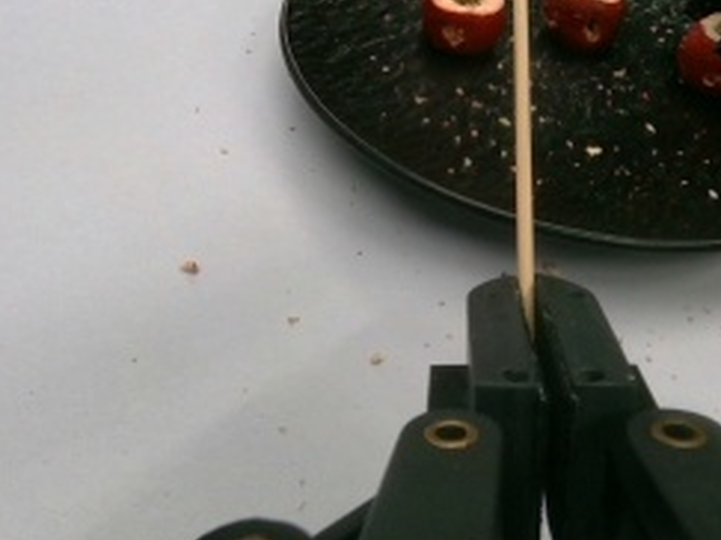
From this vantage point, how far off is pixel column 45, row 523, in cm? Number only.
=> 14
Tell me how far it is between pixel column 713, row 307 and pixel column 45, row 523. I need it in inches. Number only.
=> 7
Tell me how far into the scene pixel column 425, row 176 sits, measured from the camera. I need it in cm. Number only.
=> 17
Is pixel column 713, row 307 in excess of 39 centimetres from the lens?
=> No.
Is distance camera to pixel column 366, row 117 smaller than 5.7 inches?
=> No.
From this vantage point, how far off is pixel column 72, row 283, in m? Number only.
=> 0.18
